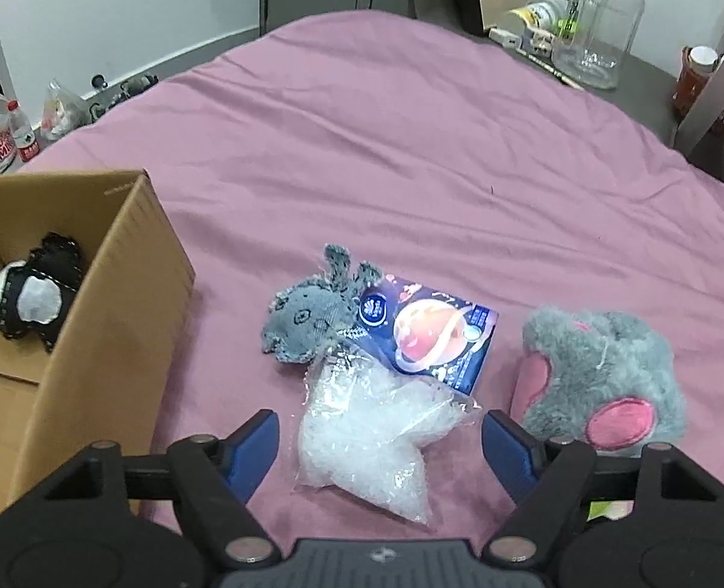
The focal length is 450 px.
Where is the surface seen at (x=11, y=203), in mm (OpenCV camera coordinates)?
(-200, -53, 195)

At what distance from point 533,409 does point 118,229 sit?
0.594 feet

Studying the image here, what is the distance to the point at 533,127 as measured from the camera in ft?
1.296

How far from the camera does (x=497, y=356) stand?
23.7 cm

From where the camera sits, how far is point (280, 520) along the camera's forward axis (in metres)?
0.180

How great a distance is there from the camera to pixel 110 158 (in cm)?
33.3

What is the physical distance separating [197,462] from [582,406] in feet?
0.428

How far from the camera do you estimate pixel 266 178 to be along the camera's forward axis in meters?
0.316

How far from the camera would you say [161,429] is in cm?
20.5

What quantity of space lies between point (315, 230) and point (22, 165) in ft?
4.001

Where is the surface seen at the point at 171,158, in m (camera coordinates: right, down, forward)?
(-0.155, -0.111, 0.332)

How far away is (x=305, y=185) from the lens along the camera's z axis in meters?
0.313

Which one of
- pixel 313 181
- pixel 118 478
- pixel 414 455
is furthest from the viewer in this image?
pixel 313 181

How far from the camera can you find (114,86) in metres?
1.091

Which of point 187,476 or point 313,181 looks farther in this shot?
point 313,181

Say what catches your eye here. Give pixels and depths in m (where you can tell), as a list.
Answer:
- large clear jar (597, 22)
- black-and-white soft toy (32, 300): 0.203 m
- cardboard box (84, 331): 0.141 m
- dark printed packet (435, 336): 0.219 m
- small grey knitted toy (310, 318): 0.220 m

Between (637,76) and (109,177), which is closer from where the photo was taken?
(109,177)

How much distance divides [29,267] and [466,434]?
25.6 centimetres
